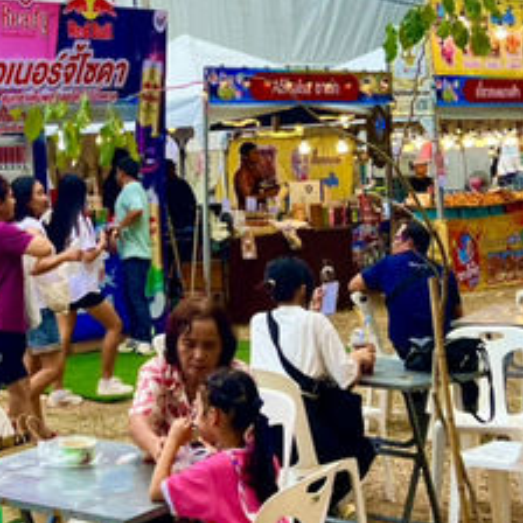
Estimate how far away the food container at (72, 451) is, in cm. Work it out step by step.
Endpoints: (39, 447), (96, 454)
True span ≈ 20.0 cm
Span in pixels = √((96 − 39)² + (454 − 447)²) = 57 px
Focal length ≈ 1270 px
Distance = focal length × true span / span in pixels = 1270 × 20.0 / 57 = 445.6 cm
